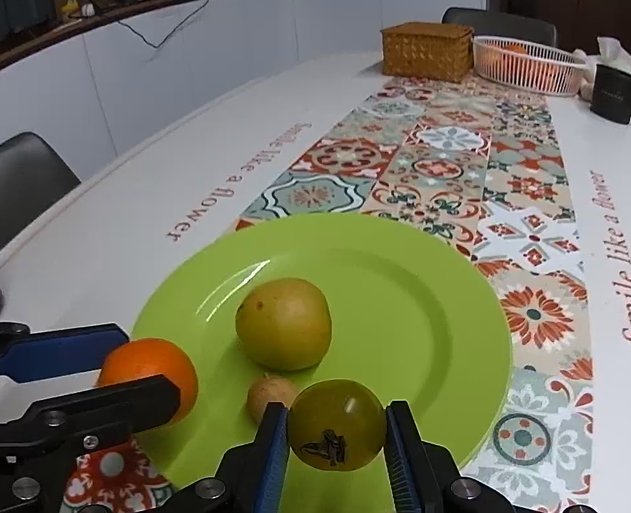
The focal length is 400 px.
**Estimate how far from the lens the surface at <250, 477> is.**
3 in

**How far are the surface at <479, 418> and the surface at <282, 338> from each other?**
4 in

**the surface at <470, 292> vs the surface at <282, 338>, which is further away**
the surface at <470, 292>

